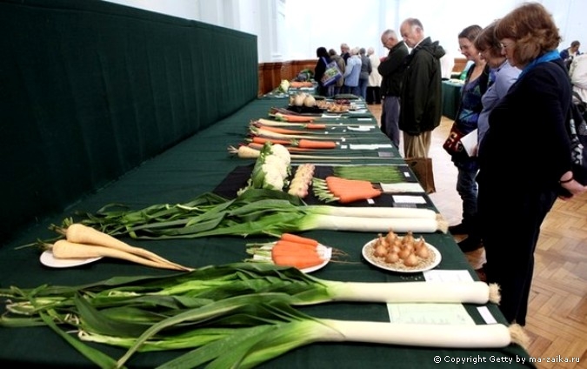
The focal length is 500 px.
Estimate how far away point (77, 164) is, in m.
1.849
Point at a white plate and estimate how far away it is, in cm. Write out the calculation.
Position in the image: (402, 268)
Opposite edges: (363, 256), (439, 263)
Apparent size = sqrt((439 - 363)^2 + (263 - 256)^2) = 76 px
Actual size: about 19.6 cm
Depth = focal length * actual size / apparent size = 500 * 19.6 / 76 = 128.9 cm
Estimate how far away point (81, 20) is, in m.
1.855
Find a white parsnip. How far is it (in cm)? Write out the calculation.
Position in the image: (111, 243)
Opposite edges: (65, 229), (190, 269)
Apparent size = sqrt((190 - 65)^2 + (269 - 229)^2) = 131 px
Actual size: about 35.2 cm
Depth = focal length * actual size / apparent size = 500 * 35.2 / 131 = 134.4 cm
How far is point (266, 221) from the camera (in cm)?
143.6
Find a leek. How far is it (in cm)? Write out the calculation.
Position in the image: (256, 216)
Opposite edges: (54, 226), (443, 219)
Apparent size = sqrt((443 - 54)^2 + (226 - 219)^2) = 389 px
Actual size: about 116.3 cm
Depth = focal length * actual size / apparent size = 500 * 116.3 / 389 = 149.5 cm
